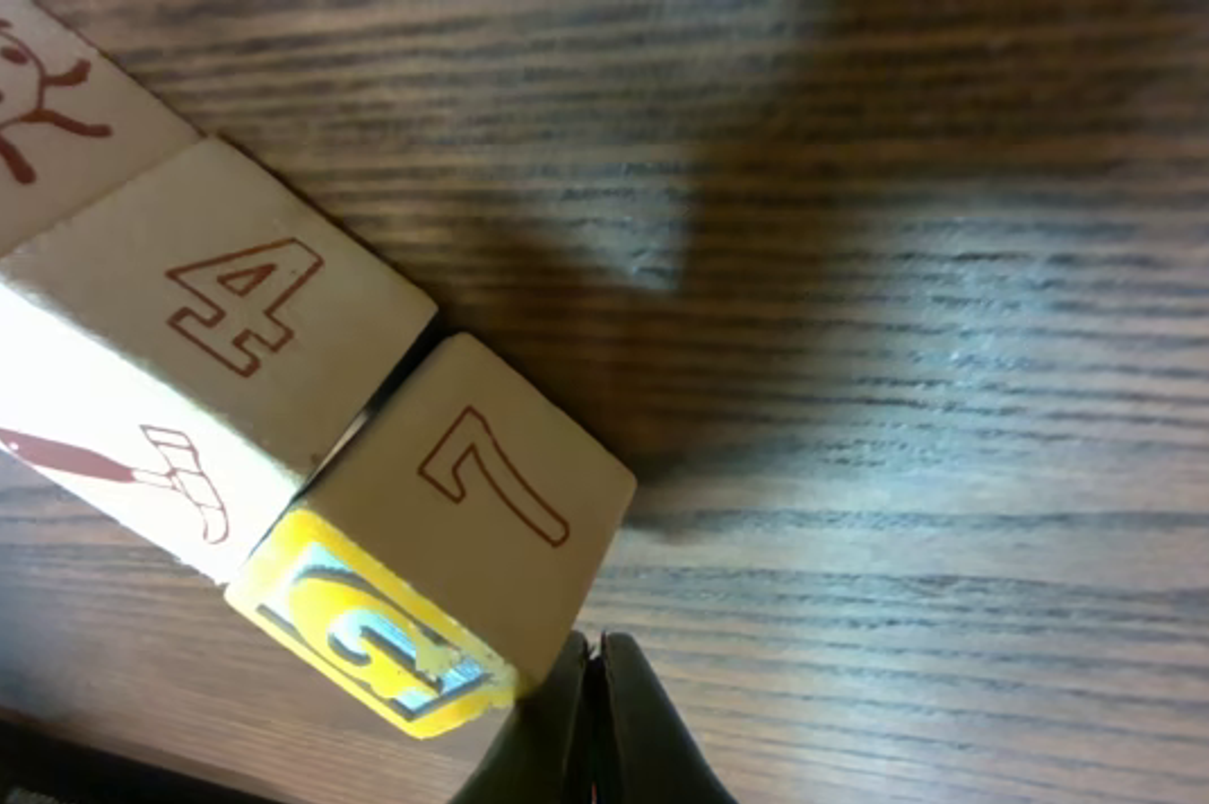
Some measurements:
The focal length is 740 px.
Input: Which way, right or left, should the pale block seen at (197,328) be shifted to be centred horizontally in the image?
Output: right
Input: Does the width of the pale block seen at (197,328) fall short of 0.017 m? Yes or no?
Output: no
